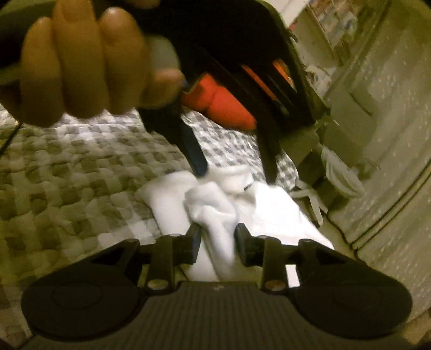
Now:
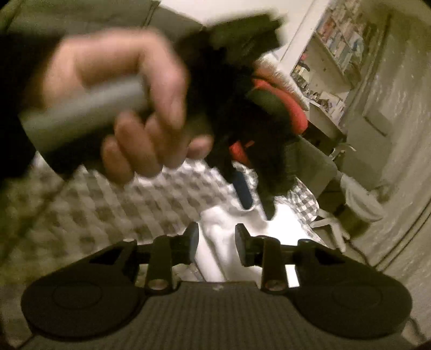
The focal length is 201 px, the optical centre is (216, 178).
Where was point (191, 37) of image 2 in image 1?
moved
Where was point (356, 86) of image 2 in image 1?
[345, 63]
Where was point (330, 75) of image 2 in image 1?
[318, 49]
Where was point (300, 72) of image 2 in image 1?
hidden
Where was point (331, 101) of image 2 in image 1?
[317, 75]
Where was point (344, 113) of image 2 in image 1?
[330, 88]
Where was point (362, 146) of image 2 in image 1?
[345, 121]
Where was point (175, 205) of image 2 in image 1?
[138, 159]
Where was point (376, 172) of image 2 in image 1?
[358, 149]
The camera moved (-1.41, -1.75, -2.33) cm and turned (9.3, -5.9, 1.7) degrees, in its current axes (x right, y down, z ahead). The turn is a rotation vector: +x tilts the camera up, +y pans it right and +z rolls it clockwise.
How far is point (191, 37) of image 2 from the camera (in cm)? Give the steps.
In image 1: it moved, so can't triangulate
Estimated depth ≈ 9.4 cm
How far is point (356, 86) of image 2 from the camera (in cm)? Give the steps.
In image 1: (345, 63)
Lens distortion: too large to triangulate
Estimated depth ≈ 150.3 cm
